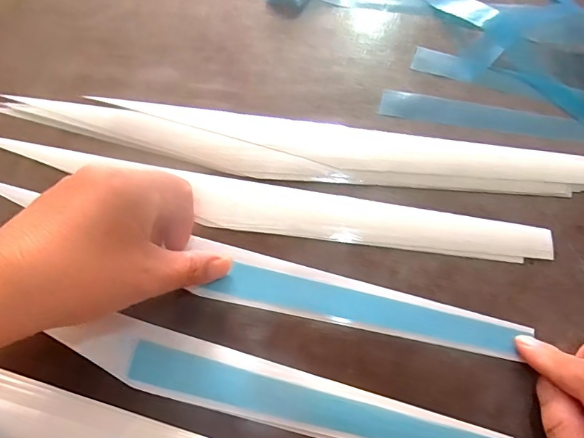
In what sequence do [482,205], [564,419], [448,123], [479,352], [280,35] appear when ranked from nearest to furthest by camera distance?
[564,419]
[479,352]
[482,205]
[448,123]
[280,35]

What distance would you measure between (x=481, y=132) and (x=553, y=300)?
122mm

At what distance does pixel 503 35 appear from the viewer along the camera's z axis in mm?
315

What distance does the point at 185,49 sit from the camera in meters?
0.329

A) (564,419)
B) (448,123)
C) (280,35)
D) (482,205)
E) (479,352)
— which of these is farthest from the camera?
(280,35)

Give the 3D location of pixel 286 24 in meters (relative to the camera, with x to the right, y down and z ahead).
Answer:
(-0.005, -0.157, 0.340)

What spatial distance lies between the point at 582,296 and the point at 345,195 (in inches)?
6.00

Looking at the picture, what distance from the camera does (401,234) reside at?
263 millimetres

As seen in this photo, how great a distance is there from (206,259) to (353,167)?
11.2 centimetres

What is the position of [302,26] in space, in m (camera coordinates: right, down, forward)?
(0.009, -0.155, 0.338)

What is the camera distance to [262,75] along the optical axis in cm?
31.9

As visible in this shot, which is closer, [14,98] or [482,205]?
[482,205]

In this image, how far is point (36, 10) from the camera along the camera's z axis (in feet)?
1.133

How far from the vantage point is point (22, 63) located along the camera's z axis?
333 millimetres

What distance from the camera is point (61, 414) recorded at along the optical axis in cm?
24.1

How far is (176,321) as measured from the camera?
9.74 inches

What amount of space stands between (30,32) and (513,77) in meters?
0.376

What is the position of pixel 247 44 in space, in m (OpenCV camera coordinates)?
(-0.035, -0.137, 0.331)

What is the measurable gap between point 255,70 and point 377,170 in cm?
12.4

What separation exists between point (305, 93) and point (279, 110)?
24 mm

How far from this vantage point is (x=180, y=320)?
24.8 centimetres

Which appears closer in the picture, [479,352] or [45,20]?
[479,352]
